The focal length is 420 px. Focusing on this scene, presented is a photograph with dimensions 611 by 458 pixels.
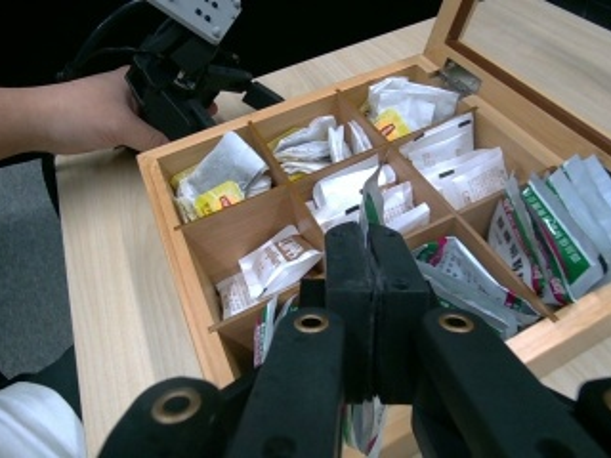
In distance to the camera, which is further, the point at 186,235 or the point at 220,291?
the point at 220,291

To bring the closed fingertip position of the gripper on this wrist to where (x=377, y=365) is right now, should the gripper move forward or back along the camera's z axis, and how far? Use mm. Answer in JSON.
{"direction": "back", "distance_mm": 32}

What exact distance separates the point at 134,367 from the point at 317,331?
23.9 centimetres

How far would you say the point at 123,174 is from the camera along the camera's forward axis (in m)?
0.387

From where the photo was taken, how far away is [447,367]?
2.37 inches

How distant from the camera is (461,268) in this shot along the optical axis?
0.212 m

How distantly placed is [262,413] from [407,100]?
279mm

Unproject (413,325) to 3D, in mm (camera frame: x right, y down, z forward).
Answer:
(20, 18, 77)

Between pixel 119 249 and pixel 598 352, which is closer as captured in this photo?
pixel 598 352

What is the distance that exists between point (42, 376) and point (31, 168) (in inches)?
50.18

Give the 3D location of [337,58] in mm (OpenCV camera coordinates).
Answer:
(36, -195, 471)

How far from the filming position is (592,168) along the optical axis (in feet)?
0.701

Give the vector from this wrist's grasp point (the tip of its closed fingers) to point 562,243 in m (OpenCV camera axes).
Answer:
(0.113, 0.001, 0.086)

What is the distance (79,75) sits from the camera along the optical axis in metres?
0.344

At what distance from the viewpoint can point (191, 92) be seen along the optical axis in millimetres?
327

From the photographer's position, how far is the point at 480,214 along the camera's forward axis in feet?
0.750

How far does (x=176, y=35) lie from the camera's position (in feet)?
0.973

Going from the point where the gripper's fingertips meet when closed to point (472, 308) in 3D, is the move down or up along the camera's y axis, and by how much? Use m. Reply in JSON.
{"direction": "down", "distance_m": 0.029}

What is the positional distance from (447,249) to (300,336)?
167mm

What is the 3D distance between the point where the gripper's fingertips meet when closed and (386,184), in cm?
16.0

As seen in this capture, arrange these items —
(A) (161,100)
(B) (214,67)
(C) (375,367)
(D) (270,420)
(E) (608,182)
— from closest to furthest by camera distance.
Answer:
(D) (270,420) < (C) (375,367) < (E) (608,182) < (A) (161,100) < (B) (214,67)

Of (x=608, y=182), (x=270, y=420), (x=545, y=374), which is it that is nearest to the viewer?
(x=270, y=420)

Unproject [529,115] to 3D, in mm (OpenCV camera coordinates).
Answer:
(142, -72, 254)

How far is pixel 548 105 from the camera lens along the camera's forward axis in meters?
0.248

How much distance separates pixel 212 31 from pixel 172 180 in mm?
108

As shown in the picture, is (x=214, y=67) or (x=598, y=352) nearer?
(x=598, y=352)

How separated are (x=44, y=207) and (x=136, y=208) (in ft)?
3.636
